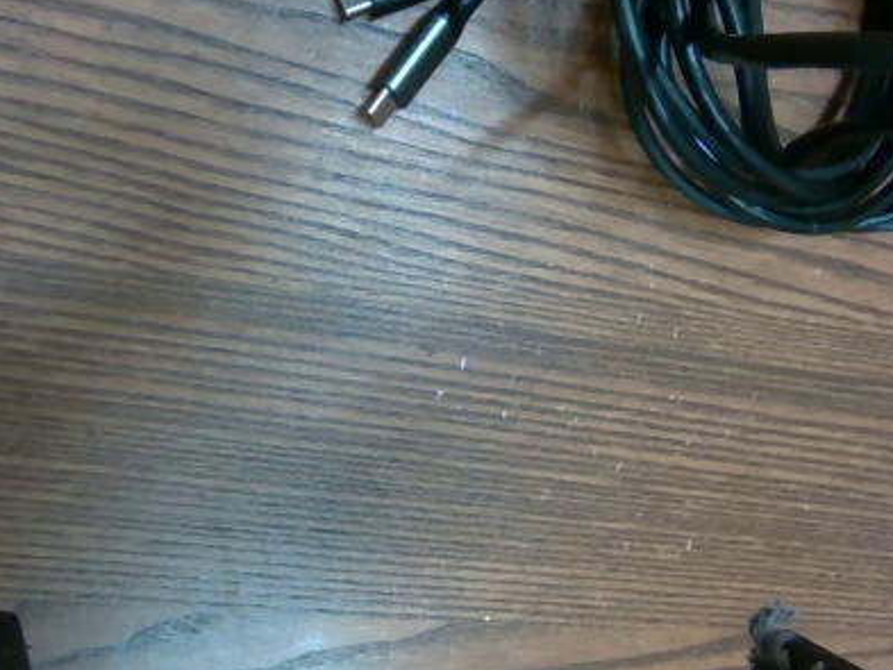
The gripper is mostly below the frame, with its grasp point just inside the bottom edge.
The planar move that aligns the end effector with the plugs seen at (407, 71) is 0.3 centimeters right and 6.5 centimeters up.
In the pointing direction, the distance still to close between the jaws and the plugs seen at (407, 71) is 12.0 centimeters.
The gap between the jaw tips and the coil seen at (828, 126) is about 18.2 centimeters.
